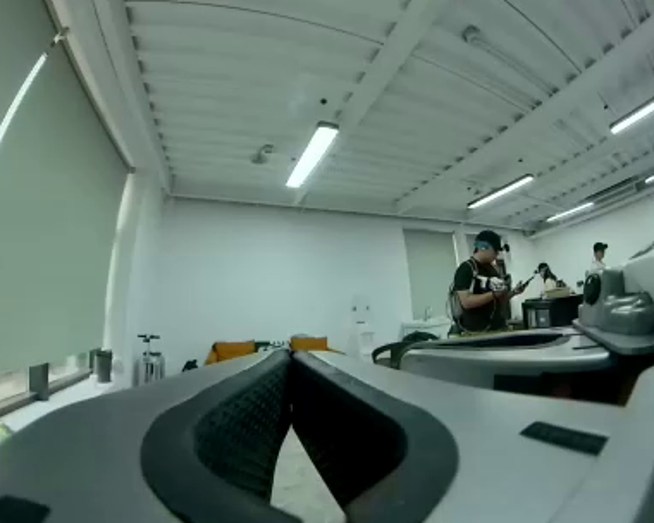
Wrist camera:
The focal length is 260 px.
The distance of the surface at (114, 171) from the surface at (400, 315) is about 4.80m.
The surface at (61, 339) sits 1.30m from the camera.
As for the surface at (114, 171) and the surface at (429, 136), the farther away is the surface at (429, 136).
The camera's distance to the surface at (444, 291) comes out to 5.31m.
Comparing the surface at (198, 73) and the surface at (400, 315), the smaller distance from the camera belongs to the surface at (198, 73).
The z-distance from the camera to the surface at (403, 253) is 5.07m.
